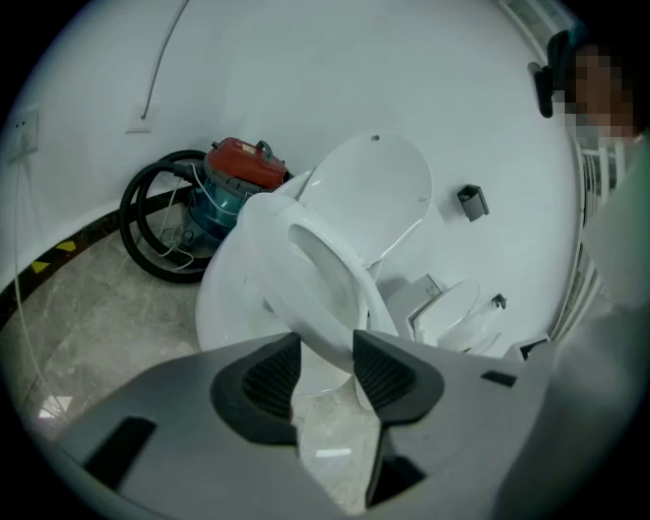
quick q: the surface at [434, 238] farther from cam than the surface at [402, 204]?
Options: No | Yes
Yes
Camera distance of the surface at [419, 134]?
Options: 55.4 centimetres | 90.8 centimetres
55.4 centimetres
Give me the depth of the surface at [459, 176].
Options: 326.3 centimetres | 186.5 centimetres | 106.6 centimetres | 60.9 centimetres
60.9 centimetres
